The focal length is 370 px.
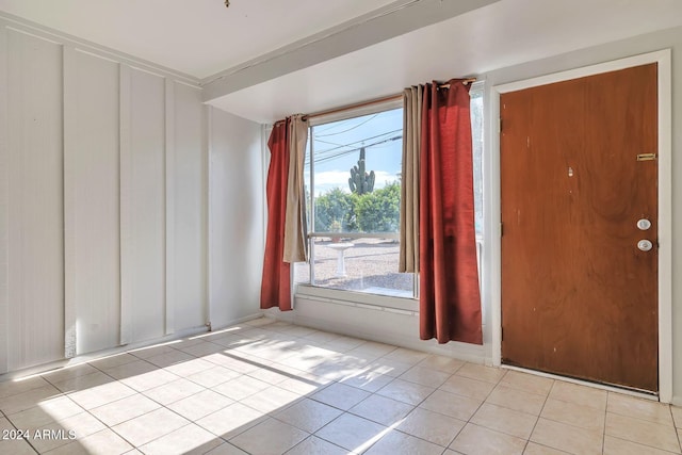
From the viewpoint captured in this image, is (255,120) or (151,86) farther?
(255,120)

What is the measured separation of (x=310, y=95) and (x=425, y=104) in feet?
3.63

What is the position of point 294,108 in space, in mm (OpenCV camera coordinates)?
(-488, -1258, 3850)

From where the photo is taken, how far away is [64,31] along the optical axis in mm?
2752

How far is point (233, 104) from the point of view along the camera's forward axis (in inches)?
150

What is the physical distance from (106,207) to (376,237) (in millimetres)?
2387

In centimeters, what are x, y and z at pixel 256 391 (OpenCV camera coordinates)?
(-58, 111, 248)

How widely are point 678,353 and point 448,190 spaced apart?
5.86 ft

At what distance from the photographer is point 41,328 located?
2.72 metres

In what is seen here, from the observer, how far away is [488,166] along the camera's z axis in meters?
2.93

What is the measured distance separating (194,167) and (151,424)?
2.47 metres

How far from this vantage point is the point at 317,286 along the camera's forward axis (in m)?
4.07

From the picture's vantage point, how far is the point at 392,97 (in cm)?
336

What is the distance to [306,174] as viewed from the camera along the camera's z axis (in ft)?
13.6

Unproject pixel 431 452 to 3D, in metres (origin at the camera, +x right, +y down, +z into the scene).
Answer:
(0.44, 1.11, 1.80)

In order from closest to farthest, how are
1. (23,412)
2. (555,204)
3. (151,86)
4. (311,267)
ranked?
(23,412) < (555,204) < (151,86) < (311,267)

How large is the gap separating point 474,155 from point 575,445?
2079 mm

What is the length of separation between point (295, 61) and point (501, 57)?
1.56 metres

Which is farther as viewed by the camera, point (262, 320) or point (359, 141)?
point (262, 320)

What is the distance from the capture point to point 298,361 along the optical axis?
3023mm

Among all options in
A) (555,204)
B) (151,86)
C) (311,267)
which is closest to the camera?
(555,204)

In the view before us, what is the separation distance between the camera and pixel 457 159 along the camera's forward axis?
2.96 metres
